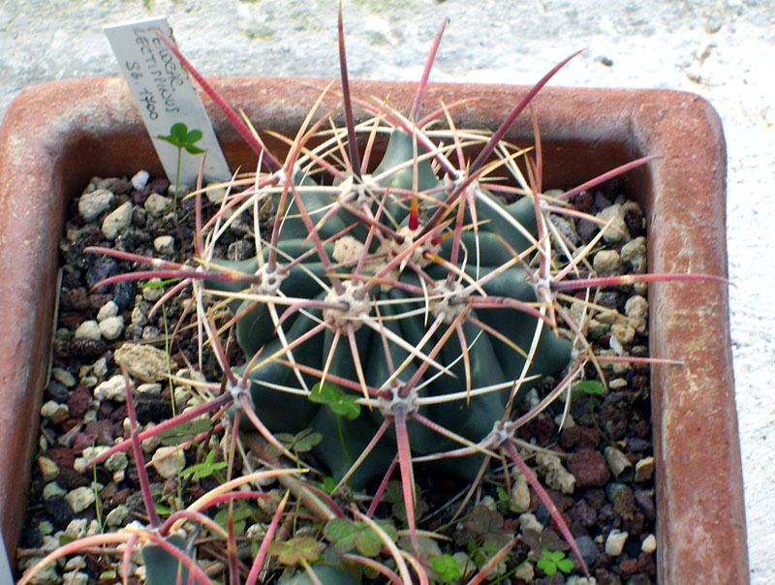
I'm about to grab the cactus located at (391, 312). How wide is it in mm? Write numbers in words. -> eighty-five millimetres
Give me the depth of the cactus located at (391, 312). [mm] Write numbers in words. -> three hundred thirty-five millimetres
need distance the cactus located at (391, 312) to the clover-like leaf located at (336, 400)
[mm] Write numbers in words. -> twenty-six millimetres
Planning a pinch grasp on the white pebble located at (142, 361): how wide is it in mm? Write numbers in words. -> ten millimetres
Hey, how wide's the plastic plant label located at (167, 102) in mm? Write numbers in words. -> eighteen millimetres
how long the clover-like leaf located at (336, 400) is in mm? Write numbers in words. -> thirteen millimetres
